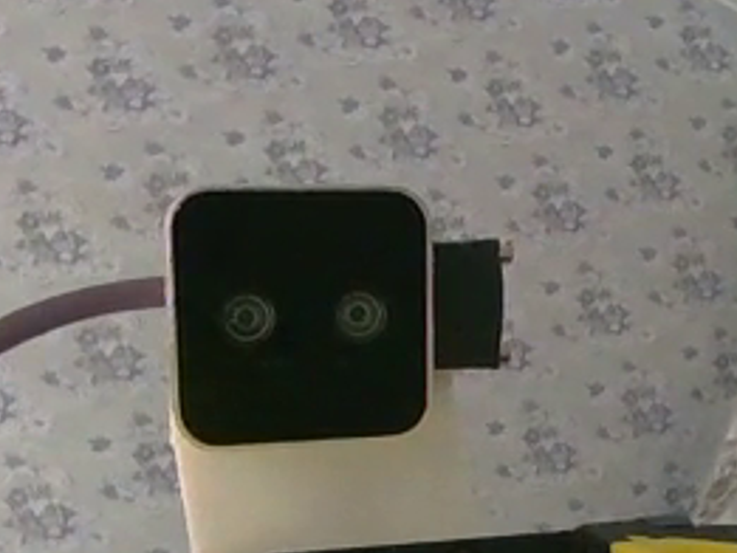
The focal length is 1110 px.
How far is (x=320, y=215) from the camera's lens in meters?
0.167

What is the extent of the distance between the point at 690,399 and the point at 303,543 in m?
0.721

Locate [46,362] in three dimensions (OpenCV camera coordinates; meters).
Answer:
(-0.210, 0.058, 0.748)

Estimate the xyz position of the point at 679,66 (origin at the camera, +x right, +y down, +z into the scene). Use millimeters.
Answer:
(243, -164, 857)

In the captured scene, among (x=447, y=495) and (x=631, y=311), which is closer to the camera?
(x=447, y=495)

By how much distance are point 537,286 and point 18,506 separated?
392 mm

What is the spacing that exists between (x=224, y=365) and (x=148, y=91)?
0.643 metres

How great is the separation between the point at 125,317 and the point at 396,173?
214 millimetres

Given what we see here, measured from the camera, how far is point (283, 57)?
2.609 ft

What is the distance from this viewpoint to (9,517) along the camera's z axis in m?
0.735

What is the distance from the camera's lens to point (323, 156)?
796mm

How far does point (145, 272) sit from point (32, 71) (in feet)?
0.488

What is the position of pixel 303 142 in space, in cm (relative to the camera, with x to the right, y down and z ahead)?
(-4.4, -9.3, 79.4)

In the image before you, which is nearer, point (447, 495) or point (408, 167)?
point (447, 495)

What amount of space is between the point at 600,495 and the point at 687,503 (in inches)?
2.89

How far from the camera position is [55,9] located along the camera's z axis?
2.516 feet

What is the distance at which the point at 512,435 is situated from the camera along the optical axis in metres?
0.804

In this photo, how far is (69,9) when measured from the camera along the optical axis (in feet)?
2.521

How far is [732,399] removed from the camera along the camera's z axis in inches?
32.99

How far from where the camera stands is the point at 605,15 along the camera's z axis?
2.784 feet
